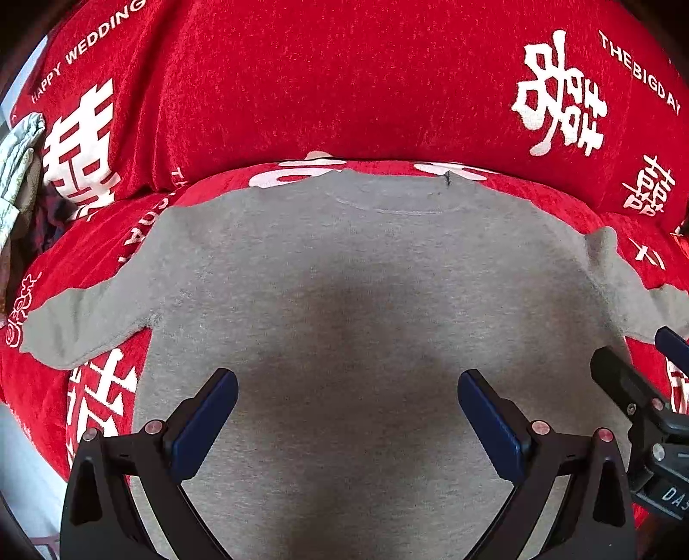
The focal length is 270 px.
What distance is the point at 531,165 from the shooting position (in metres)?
0.281

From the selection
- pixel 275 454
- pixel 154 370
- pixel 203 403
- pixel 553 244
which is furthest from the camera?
pixel 553 244

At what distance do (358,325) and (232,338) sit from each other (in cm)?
8.8

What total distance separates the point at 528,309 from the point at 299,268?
184mm

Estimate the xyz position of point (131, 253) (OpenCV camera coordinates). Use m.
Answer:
(-0.309, -0.059, 0.287)

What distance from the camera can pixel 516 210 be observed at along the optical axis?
241mm

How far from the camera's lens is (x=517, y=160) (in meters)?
0.281

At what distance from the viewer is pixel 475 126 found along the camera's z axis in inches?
9.94

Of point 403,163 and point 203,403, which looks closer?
point 203,403

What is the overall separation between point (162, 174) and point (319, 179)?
11.83 inches

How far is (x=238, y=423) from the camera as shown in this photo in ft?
0.468

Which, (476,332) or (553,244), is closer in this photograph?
(476,332)

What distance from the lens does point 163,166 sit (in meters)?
0.332

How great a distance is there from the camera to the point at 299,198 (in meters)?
0.264

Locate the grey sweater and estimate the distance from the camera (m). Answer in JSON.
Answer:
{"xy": [344, 279], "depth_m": 0.198}

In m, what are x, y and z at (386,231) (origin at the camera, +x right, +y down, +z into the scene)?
(0.034, -0.055, 0.227)

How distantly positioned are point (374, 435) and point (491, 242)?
0.189 m

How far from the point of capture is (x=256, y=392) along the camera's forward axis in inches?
6.04
